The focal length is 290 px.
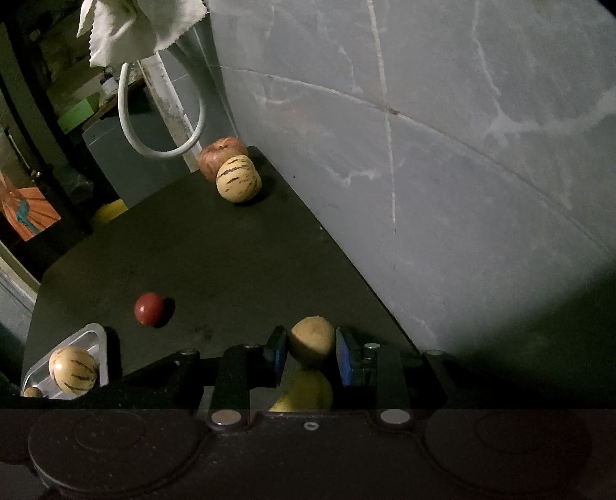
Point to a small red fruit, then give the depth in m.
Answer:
(150, 308), 0.225 m

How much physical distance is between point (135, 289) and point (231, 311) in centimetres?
13.7

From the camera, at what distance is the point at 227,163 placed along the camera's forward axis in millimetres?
295

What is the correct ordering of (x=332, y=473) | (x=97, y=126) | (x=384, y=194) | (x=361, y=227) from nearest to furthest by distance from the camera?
(x=332, y=473) → (x=384, y=194) → (x=361, y=227) → (x=97, y=126)

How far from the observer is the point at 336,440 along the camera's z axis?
5.0cm

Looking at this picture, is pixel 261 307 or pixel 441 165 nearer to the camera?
pixel 441 165

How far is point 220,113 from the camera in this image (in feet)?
1.93

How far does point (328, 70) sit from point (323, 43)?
0.58 inches

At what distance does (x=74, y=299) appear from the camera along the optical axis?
0.30m

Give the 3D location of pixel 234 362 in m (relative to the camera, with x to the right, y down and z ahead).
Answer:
(-0.023, 0.030, 0.081)

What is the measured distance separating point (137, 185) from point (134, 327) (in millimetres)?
940

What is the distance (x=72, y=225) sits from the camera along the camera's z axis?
1139mm

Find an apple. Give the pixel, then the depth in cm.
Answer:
[221,155], 32.5 cm

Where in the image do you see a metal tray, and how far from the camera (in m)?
(92, 335), 0.235 m

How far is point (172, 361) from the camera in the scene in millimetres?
81

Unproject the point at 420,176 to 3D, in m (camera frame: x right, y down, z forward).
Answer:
(0.041, -0.033, 0.099)

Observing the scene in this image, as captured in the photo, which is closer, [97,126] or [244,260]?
[244,260]

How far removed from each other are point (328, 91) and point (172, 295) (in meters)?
0.23

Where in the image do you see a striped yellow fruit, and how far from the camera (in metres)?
(239, 179), 0.293 metres

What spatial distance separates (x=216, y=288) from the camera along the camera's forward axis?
252 mm

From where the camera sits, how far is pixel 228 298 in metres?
0.24
